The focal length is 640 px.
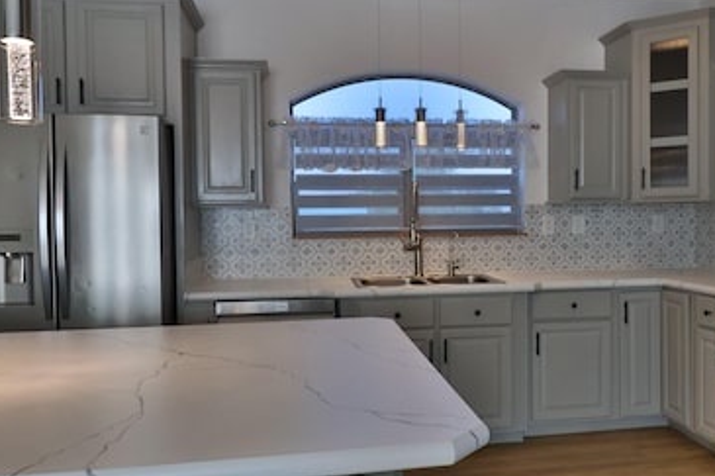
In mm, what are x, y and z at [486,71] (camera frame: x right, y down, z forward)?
(827, -1059, 4009)

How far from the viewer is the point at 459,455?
3.57 feet

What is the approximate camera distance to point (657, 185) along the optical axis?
362 cm

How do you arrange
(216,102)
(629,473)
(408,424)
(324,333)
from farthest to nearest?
(216,102) > (629,473) > (324,333) > (408,424)

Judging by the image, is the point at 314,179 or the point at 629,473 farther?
the point at 314,179

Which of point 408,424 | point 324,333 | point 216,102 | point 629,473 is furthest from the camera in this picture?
point 216,102

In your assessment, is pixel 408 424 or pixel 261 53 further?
pixel 261 53

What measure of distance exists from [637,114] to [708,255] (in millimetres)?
1112

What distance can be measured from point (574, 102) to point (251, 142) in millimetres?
1908

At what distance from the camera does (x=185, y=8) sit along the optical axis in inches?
138

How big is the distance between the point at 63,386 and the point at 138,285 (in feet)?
5.45

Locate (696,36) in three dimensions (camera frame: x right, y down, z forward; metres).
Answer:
(1.87, -1.12, 3.36)

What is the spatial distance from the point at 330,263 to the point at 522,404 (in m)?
1.40

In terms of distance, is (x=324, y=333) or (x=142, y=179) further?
(x=142, y=179)

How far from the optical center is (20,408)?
1382mm

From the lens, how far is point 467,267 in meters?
4.03

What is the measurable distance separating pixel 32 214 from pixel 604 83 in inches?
124

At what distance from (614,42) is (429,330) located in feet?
7.05

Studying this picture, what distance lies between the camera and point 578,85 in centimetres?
374

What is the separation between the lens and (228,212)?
154 inches

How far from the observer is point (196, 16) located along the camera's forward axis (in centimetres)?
371

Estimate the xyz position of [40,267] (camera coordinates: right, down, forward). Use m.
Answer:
(-1.42, 0.13, 3.09)

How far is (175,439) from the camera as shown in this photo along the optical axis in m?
1.16
